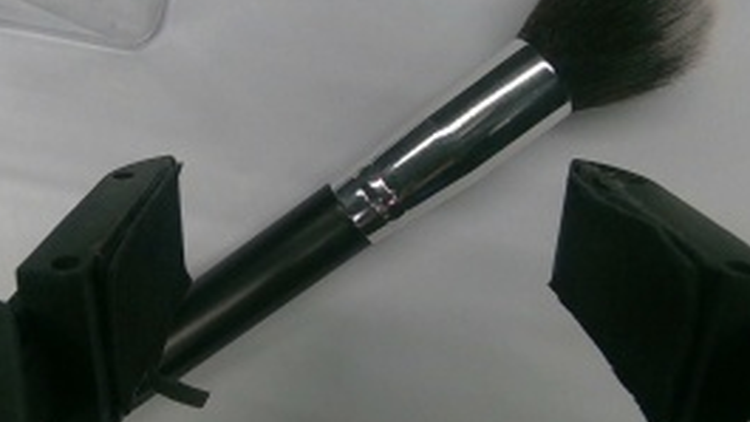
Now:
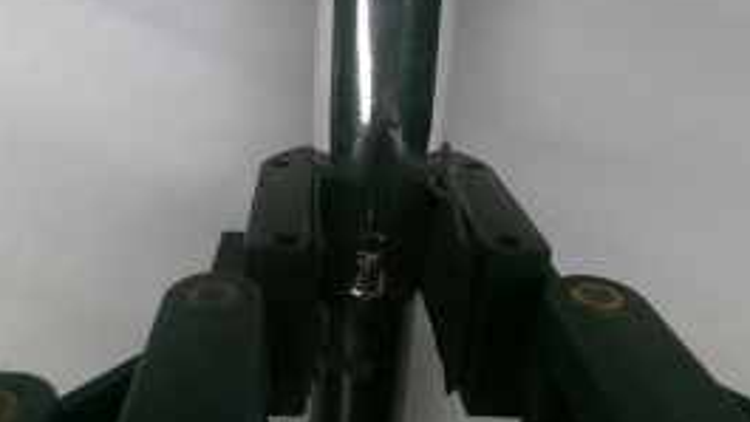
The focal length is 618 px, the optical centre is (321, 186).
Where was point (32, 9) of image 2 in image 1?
hidden
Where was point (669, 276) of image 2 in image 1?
hidden
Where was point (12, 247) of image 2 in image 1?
hidden
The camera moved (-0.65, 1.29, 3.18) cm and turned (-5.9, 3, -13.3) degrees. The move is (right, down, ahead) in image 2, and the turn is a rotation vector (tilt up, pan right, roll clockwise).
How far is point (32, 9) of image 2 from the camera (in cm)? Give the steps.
Same point in image 1: hidden, so can't triangulate
Depth ≈ 11.9 cm
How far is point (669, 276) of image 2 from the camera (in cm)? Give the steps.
Same point in image 1: hidden, so can't triangulate
Depth ≈ 12.3 cm
